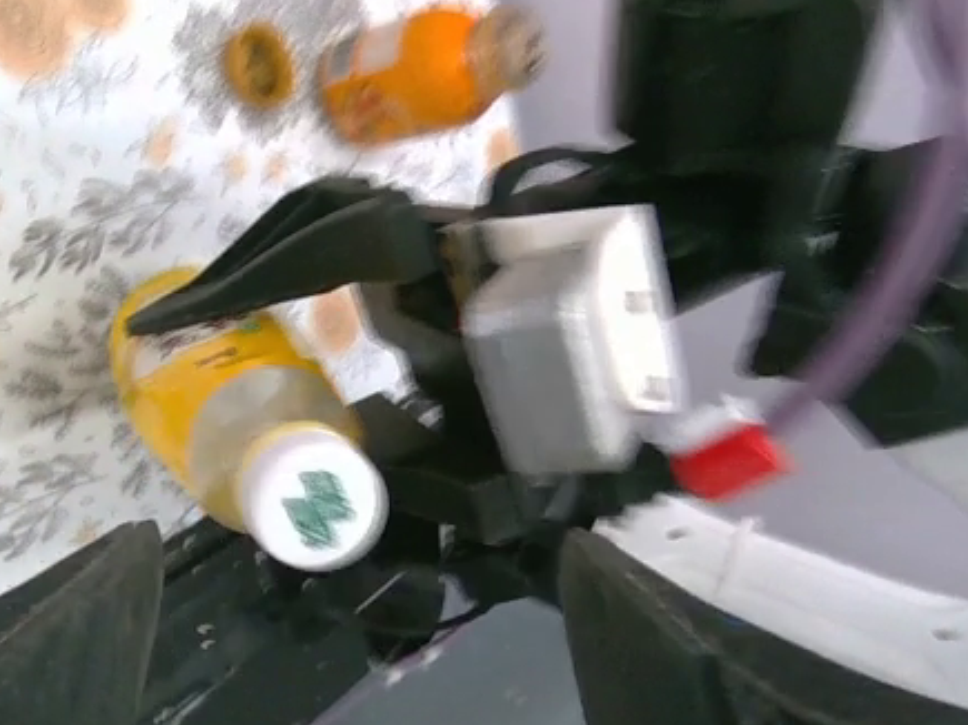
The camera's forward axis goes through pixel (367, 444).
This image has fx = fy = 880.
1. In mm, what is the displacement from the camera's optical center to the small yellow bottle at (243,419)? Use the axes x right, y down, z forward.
(-30, -6, 213)
